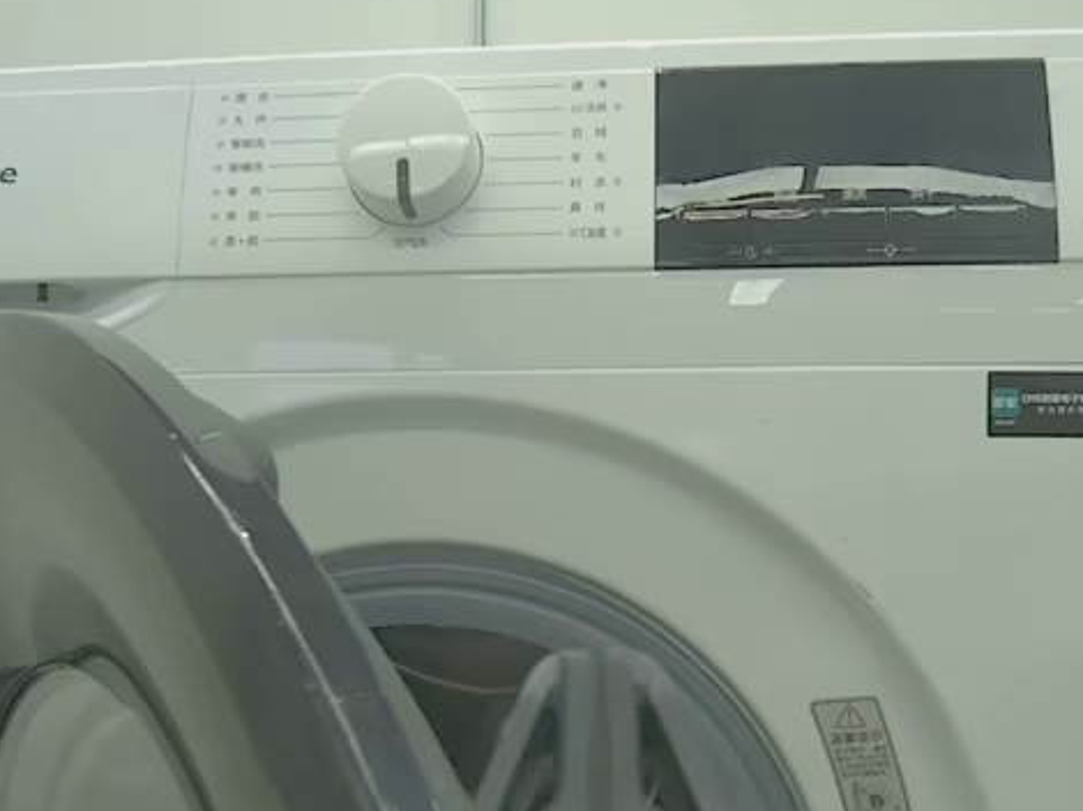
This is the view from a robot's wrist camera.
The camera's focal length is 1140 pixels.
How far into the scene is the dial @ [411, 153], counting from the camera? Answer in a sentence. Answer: The depth of the dial @ [411, 153] is 418 mm.
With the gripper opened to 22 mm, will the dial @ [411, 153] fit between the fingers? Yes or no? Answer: no
